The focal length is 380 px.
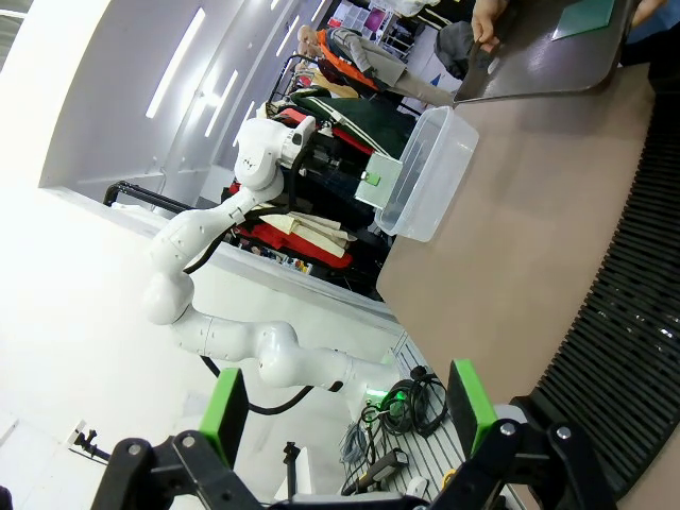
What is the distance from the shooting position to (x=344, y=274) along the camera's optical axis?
8.375 feet

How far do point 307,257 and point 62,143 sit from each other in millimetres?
1680

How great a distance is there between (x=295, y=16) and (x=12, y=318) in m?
6.94

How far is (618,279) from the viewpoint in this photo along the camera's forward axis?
1.104 feet

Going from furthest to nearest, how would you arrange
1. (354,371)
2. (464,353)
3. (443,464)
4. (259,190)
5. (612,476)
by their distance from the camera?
(354,371), (259,190), (443,464), (464,353), (612,476)

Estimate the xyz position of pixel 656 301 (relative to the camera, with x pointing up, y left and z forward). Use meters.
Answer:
(-0.035, -0.303, 0.281)

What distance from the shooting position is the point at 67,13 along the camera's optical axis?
1423 mm

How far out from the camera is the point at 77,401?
2046 millimetres

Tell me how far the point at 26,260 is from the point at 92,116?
3.315ft

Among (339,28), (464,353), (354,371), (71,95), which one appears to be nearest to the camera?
(464,353)

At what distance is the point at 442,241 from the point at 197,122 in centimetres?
456.7

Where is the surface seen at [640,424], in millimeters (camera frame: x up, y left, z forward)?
(-144, -269, 248)

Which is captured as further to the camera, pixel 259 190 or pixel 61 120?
pixel 61 120

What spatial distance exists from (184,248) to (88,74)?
1.74 meters

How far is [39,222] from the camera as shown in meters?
1.75

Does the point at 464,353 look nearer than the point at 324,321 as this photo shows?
Yes

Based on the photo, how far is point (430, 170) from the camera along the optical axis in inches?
31.29

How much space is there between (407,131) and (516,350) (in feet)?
5.55

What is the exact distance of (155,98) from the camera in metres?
2.90

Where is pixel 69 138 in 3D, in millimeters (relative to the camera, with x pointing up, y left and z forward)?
(762, 1644, 1830)

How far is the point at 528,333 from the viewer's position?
18.73 inches

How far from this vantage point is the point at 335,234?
7.014 feet
